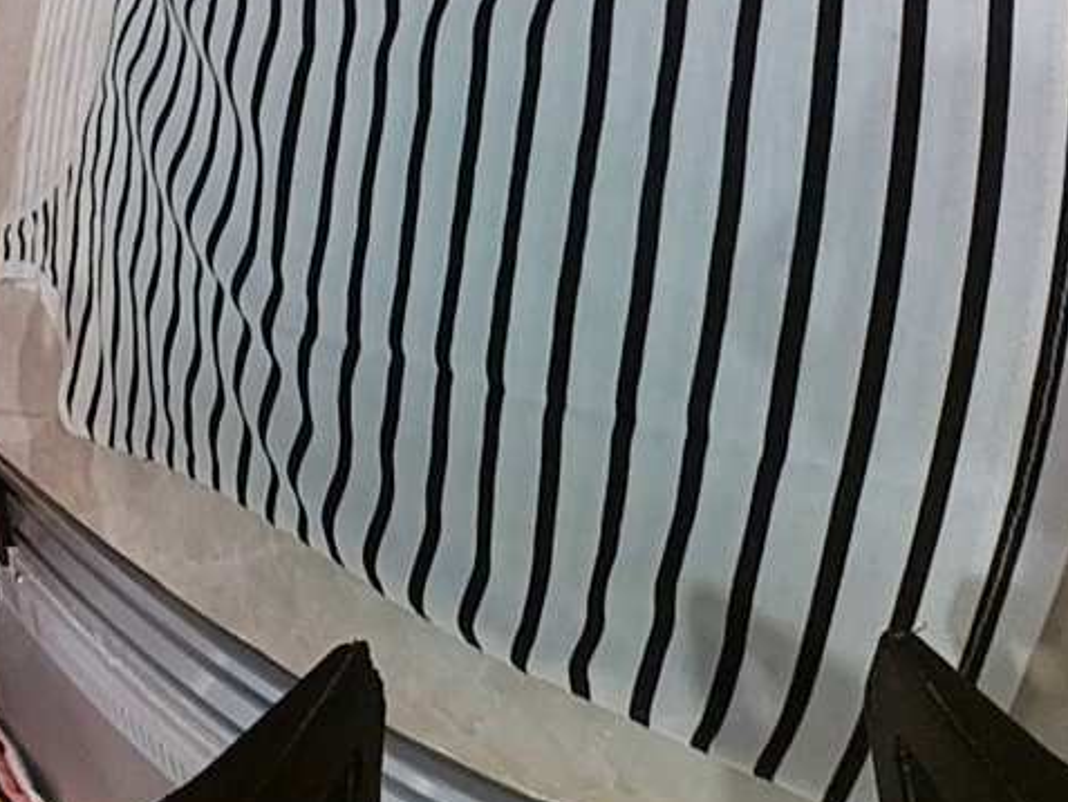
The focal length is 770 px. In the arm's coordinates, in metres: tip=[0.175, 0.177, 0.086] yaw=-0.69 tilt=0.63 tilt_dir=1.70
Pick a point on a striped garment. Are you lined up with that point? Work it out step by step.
Striped garment: at (576, 178)
Spot straight below the gripper: (788, 521)
Error right in the image ≈ -0.051 m
Error up in the image ≈ 0.079 m
Image right, in the arm's axes = (cos(yaw), sin(yaw)) = (cos(-0.69), sin(-0.69)) = (0.771, -0.637)
Image up, in the arm's axes = (-sin(yaw), cos(yaw)) = (0.637, 0.771)
Move = error right × image right + error up × image up = -0.051 × (0.771, -0.637) + 0.079 × (0.637, 0.771) = (0.011, 0.093) m
New position = tip + move = (0.175, 0.177) + (0.011, 0.093) = (0.186, 0.270) m
Distance to move = √(0.011² + 0.093²) = 0.094 m
Lined up (within 0.02 m)? 0.094 ≥ 0.02, so no
